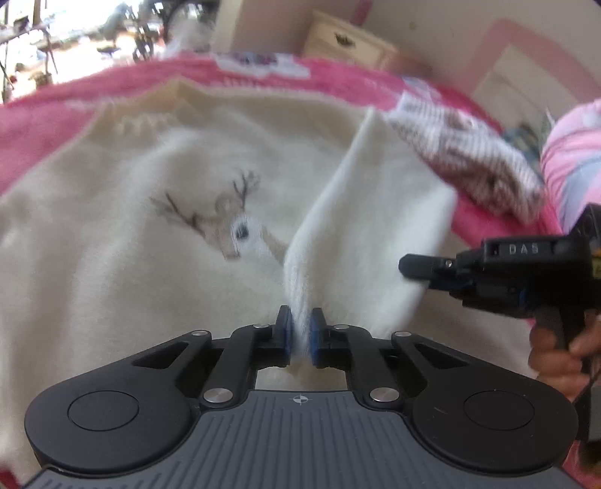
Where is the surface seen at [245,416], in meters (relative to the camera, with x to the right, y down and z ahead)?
(-0.013, 0.038, 0.055)

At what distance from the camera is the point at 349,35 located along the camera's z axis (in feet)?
3.777

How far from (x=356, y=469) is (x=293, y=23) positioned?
5.341ft

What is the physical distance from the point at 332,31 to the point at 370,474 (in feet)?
5.539

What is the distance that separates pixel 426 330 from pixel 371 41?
4.626 feet

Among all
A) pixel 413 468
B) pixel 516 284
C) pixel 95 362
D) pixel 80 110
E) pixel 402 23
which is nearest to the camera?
pixel 413 468

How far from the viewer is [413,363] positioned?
0.073 m

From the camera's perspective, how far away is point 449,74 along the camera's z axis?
1.113 meters

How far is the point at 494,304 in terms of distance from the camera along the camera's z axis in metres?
0.202

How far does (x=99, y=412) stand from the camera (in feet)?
0.151

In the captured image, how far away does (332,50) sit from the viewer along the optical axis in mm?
1204

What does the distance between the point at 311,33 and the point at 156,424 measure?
5.437ft

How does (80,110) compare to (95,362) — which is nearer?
(95,362)

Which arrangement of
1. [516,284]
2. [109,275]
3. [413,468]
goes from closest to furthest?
[413,468] → [109,275] → [516,284]

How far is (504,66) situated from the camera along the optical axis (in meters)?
0.848

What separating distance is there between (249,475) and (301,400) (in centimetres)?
2.6

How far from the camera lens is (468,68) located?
3.349 ft

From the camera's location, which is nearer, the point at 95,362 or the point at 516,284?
the point at 95,362

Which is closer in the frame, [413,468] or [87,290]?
[413,468]

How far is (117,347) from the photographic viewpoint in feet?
0.461

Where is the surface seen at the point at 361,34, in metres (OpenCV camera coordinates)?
(0.302, -1.095, 1.112)

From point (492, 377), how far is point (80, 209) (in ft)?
0.898

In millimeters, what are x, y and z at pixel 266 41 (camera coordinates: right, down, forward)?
(-189, -1080, 1167)
